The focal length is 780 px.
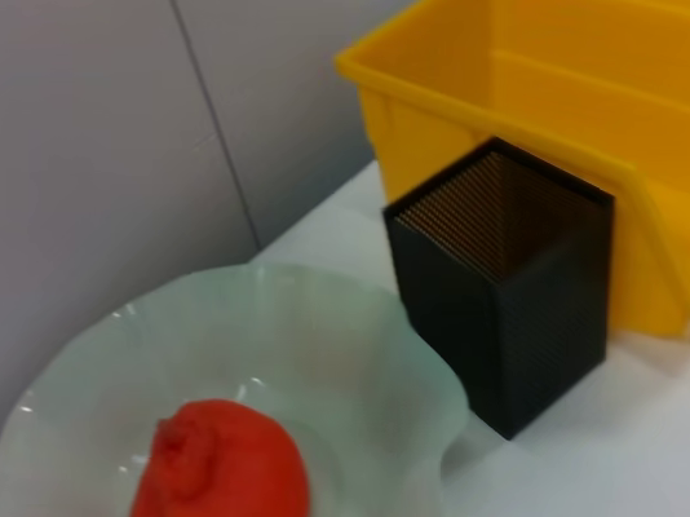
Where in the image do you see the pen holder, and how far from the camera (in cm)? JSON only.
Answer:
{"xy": [507, 297], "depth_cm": 31.7}

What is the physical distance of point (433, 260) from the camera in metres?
0.339

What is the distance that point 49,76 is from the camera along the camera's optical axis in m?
0.419

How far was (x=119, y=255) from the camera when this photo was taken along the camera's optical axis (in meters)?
0.493

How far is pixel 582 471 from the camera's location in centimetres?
36.3

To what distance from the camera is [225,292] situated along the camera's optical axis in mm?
419

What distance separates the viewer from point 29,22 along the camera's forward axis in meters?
0.401

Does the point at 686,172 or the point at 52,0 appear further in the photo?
the point at 686,172

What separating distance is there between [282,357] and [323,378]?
26 mm

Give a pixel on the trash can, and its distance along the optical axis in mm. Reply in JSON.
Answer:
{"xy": [584, 91], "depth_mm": 489}

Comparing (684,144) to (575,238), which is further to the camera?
(684,144)

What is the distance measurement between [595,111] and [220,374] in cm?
27.7

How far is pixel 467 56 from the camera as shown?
0.507 meters

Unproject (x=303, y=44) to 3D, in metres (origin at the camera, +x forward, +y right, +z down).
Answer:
(0.553, -0.029, -0.149)

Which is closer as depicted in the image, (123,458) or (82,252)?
(123,458)

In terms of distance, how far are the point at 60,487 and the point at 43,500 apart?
0.011 meters

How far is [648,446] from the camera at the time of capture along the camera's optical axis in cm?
36.7

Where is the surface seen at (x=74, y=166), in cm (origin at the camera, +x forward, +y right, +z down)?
(44.8, -15.3, -5.2)

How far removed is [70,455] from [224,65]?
0.258 meters
